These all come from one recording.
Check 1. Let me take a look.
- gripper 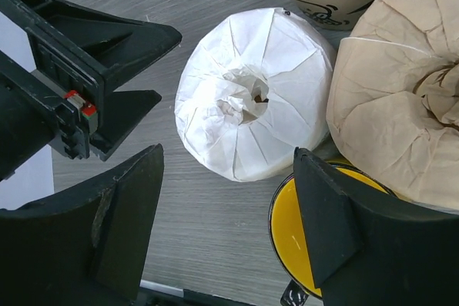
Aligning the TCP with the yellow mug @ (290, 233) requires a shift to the right.
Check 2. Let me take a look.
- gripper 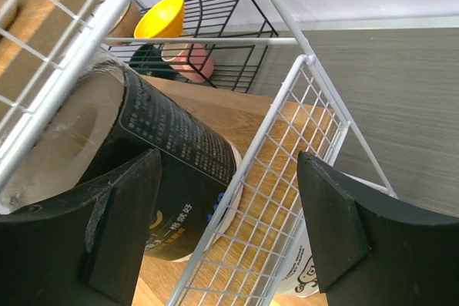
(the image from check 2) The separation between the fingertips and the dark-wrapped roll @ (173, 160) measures 1 inch.
